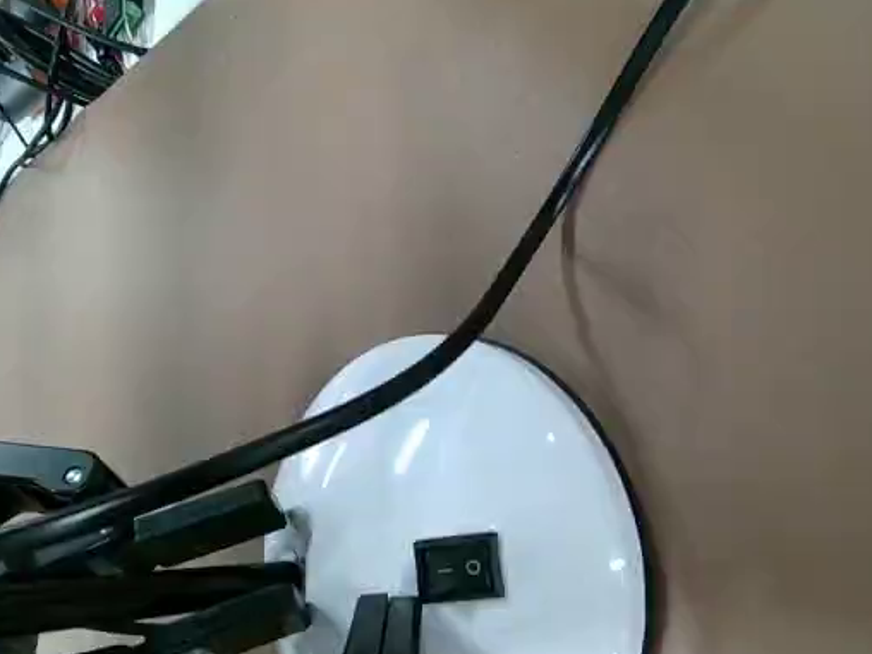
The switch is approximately 0.017 m in width.
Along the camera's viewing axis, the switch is 0.176 m out.
